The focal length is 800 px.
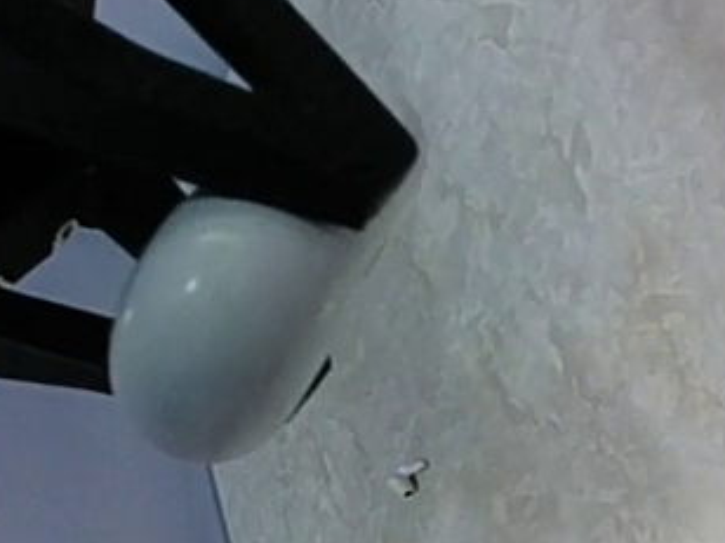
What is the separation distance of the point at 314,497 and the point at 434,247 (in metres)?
0.226

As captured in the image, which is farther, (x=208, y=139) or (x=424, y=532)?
(x=424, y=532)

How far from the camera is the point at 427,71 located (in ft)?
1.739

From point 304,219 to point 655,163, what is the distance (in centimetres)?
31.7

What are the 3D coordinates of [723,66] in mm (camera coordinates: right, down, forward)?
(166, -92, 334)

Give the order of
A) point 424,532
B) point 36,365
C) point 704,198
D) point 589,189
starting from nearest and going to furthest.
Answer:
point 36,365
point 704,198
point 589,189
point 424,532

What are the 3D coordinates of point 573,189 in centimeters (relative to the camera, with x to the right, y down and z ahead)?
(11.1, -4.3, 41.2)

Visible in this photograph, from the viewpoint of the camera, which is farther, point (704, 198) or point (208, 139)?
point (704, 198)

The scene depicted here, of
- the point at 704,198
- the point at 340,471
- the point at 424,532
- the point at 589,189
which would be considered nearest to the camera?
the point at 704,198

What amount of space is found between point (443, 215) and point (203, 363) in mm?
425

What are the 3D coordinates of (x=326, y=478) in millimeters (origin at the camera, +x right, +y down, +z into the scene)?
(-26, 155, 588)

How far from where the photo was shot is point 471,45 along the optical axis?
492mm

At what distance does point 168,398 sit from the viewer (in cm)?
9.0

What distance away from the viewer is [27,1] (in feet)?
0.257

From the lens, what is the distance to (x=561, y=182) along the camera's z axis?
0.420 metres

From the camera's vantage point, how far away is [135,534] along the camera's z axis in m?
0.718

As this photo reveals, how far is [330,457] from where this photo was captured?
58.7 centimetres

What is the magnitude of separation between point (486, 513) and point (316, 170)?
0.394 m

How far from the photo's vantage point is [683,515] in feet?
1.089

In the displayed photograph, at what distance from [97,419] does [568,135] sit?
1.908ft

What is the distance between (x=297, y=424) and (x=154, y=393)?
555 mm

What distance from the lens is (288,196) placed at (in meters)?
0.088

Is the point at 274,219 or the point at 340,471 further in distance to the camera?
the point at 340,471
